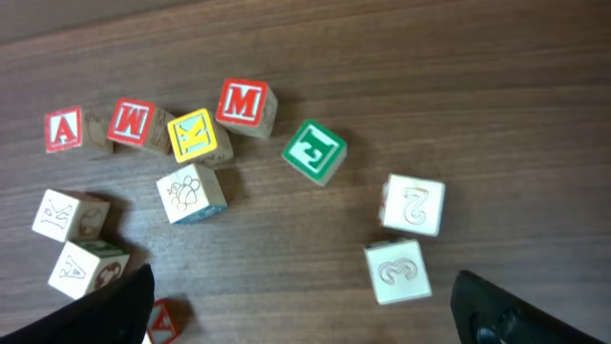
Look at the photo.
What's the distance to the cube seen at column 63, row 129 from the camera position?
The range from the camera to the cube seen at column 63, row 129 is 22.3 centimetres.
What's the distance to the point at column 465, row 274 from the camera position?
The range from the camera to the point at column 465, row 274 is 8.9 centimetres.
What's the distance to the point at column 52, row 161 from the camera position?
The range from the camera to the point at column 52, row 161 is 25.2 centimetres.
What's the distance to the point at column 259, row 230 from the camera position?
The range from the camera to the point at column 259, row 230 is 22.2 centimetres.
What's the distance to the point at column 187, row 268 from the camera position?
The range from the camera to the point at column 187, row 268 is 22.4 centimetres.
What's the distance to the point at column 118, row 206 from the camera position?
The range from the camera to the point at column 118, row 206 is 23.8 centimetres.
